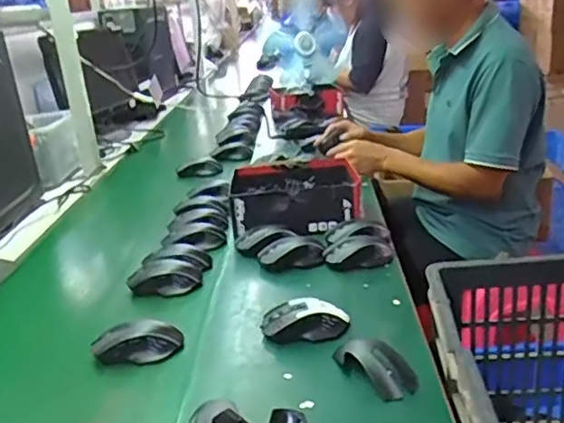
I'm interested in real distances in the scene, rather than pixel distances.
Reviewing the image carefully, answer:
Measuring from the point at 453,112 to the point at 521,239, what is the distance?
0.354m

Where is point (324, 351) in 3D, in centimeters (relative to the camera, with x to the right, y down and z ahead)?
(5.4, 17.9, 77.9)

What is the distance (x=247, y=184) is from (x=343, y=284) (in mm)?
426

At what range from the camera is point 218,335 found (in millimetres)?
858

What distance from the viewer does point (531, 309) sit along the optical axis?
831mm

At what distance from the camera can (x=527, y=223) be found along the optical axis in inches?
56.81

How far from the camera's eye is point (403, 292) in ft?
3.000

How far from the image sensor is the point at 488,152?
1344 millimetres

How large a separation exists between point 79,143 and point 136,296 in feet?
2.736

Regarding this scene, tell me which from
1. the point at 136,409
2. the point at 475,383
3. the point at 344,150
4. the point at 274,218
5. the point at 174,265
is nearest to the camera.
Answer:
the point at 475,383

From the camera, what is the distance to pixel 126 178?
1.837m

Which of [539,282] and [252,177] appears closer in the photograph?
[539,282]

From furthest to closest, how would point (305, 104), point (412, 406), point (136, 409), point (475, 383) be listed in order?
point (305, 104), point (136, 409), point (412, 406), point (475, 383)

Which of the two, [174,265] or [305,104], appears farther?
[305,104]

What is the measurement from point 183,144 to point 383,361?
5.586 feet

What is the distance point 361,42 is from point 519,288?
7.221 feet

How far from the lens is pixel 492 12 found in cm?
128.0

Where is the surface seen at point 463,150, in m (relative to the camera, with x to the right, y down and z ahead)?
(0.417, -0.140, 1.400)

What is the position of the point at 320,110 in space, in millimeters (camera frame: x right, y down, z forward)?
(135, -353, 2153)

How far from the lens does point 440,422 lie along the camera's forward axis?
0.638 meters

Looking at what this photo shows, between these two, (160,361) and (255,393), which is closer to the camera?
(255,393)

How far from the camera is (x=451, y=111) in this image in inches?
56.01

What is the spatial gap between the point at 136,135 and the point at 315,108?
0.620 meters
